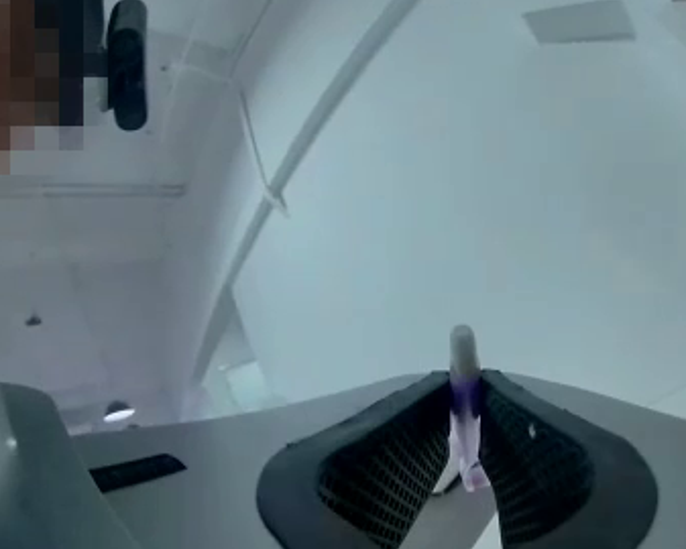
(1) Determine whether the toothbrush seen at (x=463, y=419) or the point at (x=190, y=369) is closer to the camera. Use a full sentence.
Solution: Comparing the toothbrush seen at (x=463, y=419) and the point at (x=190, y=369), the smaller distance from the camera belongs to the toothbrush seen at (x=463, y=419).
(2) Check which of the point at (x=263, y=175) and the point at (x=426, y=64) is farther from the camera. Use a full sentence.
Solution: Ranking the point at (x=263, y=175) and the point at (x=426, y=64) by depth, the farther comes out as the point at (x=263, y=175).
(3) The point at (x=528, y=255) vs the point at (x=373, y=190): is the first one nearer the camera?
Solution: yes
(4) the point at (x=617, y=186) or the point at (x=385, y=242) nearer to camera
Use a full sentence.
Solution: Of the point at (x=617, y=186) and the point at (x=385, y=242), the camera is closer to the point at (x=617, y=186).
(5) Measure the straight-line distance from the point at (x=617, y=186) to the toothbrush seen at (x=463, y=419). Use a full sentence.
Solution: The toothbrush seen at (x=463, y=419) lies at a distance from the point at (x=617, y=186) of about 60.7 cm.
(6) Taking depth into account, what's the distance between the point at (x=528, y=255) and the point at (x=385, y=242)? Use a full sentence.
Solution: The estimated distance from the point at (x=385, y=242) to the point at (x=528, y=255) is 45.0 cm.
